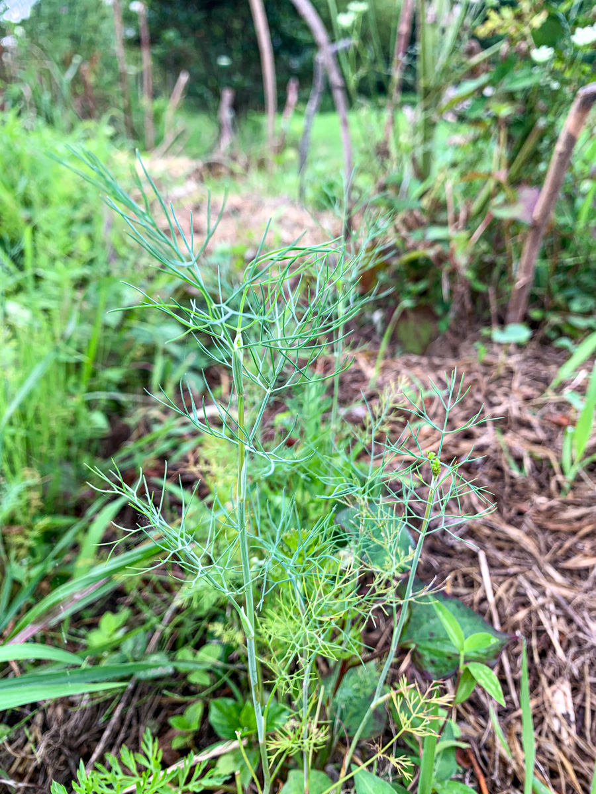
Measured point to point, the wooden stake @ (287,112) and the thin green stem @ (400,623) are 257 cm apart.
The range from the camera to the thin green stem @ (400,623) is 45 cm.
